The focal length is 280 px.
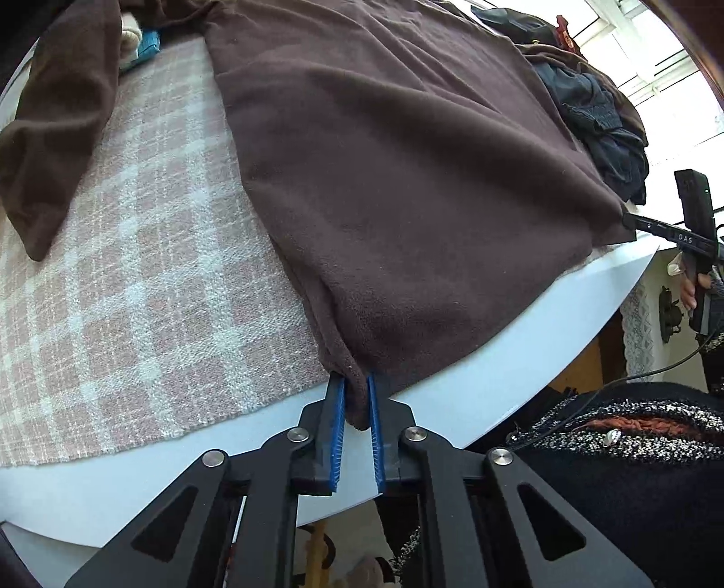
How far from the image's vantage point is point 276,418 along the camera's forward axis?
12.3 cm

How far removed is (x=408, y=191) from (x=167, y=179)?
0.462ft

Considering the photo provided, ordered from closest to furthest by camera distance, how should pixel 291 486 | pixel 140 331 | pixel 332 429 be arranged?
pixel 291 486
pixel 332 429
pixel 140 331

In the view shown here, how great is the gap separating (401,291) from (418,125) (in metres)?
0.109

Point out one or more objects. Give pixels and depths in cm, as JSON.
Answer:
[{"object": "round white table", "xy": [498, 362], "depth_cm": 16.5}, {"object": "brown long-sleeved shirt", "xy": [407, 181], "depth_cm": 15.3}]

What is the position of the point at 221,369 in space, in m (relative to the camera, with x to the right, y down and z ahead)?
(-0.065, 0.030, 0.118)

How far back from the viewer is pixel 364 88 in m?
0.134

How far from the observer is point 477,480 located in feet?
0.202

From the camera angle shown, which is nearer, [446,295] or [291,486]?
[291,486]

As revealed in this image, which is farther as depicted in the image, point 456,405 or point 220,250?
point 456,405

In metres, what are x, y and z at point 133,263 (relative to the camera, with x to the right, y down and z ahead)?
(-0.116, -0.022, 0.108)

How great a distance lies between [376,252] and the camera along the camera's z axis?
5.45 inches

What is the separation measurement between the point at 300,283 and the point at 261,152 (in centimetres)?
7.6

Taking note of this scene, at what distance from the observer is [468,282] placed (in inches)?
6.07

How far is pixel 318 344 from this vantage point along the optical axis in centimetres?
12.5

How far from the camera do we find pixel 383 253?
0.140 meters

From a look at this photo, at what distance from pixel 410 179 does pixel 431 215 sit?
2.5 centimetres

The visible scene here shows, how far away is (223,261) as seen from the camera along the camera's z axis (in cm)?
12.3
